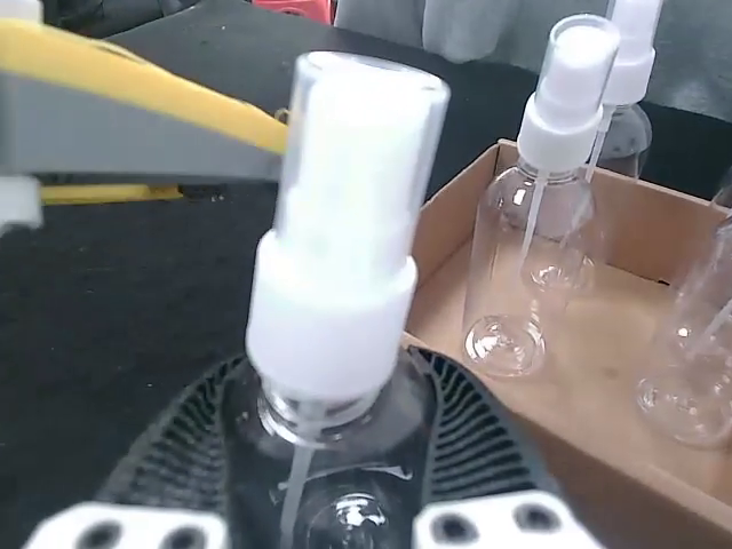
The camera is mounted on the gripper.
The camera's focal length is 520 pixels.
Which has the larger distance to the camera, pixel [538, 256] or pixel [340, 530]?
Pixel [538, 256].

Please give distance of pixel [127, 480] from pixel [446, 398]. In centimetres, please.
5.9 cm.

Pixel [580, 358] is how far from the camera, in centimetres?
23.5 cm.

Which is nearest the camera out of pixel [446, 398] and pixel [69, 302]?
Pixel [446, 398].

